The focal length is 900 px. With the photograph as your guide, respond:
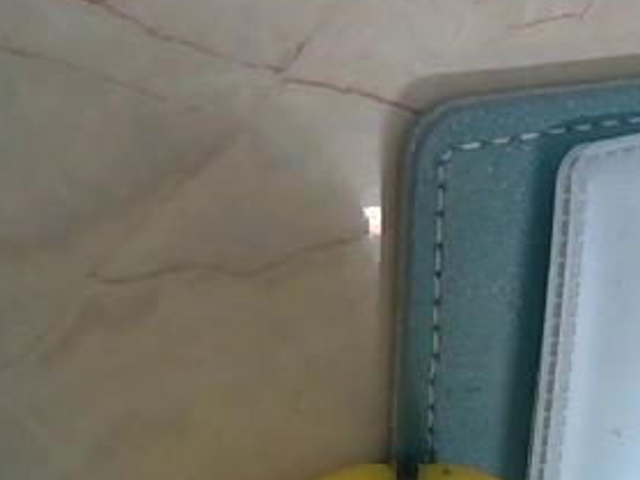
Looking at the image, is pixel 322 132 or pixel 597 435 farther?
pixel 597 435

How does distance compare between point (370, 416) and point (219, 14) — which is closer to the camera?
point (219, 14)

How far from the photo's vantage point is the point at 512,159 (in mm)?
83

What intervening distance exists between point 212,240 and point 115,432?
0.019 m

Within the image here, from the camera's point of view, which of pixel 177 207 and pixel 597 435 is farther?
pixel 597 435

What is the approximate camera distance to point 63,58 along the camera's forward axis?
0.065 m

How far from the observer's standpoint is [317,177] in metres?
0.077

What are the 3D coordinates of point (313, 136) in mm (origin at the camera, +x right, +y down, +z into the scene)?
(0, -9, 75)

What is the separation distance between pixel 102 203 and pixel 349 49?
0.023 m

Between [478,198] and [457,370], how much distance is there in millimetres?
18

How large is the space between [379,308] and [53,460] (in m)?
0.031

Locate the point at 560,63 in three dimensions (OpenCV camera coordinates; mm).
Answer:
(22, -16, 81)

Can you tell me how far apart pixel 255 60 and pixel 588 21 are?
0.032 m

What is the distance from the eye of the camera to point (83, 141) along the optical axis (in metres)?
0.068

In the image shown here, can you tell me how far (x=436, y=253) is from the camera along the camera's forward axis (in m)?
0.084

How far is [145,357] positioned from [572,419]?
0.152 feet

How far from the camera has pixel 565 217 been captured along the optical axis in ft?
0.283

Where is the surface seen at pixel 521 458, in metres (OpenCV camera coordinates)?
(0.022, 0.023, 0.097)

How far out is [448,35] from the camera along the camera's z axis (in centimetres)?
7.6

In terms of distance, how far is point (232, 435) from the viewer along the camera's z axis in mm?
85

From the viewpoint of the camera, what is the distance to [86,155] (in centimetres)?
6.8
